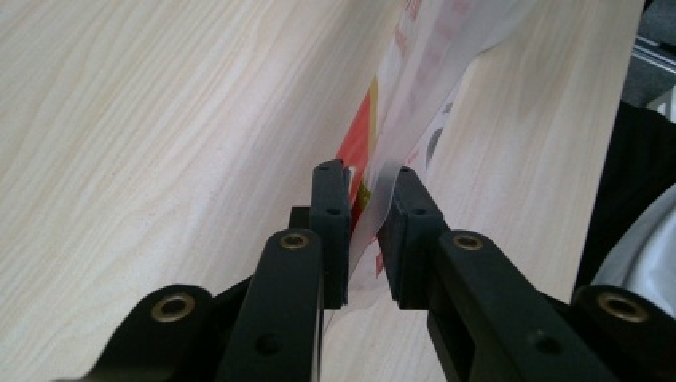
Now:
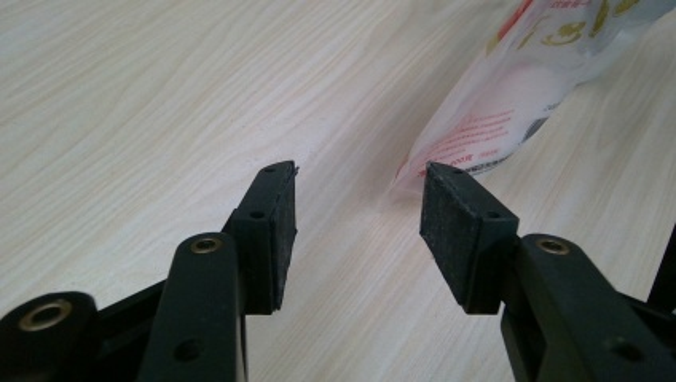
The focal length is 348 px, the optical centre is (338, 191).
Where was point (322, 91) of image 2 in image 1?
[213, 113]
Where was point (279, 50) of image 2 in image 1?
[153, 70]
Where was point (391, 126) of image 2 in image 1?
[297, 140]
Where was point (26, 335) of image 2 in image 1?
on the gripper
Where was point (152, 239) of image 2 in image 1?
[48, 339]
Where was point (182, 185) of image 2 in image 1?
[71, 266]
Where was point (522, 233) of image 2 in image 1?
[450, 232]
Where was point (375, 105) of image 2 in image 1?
[275, 118]
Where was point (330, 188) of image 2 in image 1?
[241, 230]
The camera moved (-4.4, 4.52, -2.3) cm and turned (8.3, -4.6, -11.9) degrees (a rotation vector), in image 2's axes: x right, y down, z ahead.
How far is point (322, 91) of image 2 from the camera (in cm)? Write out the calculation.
Match in image 1: (213, 113)
Lens distortion: small
With the camera's turn undone = (213, 113) rotated by (-8.3, 4.6, 11.9) degrees = (259, 146)
Parallax in x = 259 - 322 = -63 px
Pixels from centre = 259 - 338 = -79 px
Depth = (focal length * move right - pixels from centre * move ahead) / parallax = (348 * (-4.4) - (-79) * (-2.3)) / (-63) = (-1531.2 - 181.7) / (-63) = -1712.9 / (-63) = 27.2 cm
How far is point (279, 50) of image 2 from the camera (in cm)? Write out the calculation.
Match in image 1: (153, 70)
Lens distortion: small
With the camera's turn undone = (153, 70) rotated by (-8.3, 4.6, 11.9) degrees = (216, 97)
Parallax in x = 216 - 279 = -63 px
Pixels from centre = 216 - 338 = -122 px
Depth = (focal length * move right - pixels from centre * move ahead) / parallax = (348 * (-4.4) - (-122) * (-2.3)) / (-63) = (-1531.2 - 280.6) / (-63) = -1811.8 / (-63) = 28.8 cm
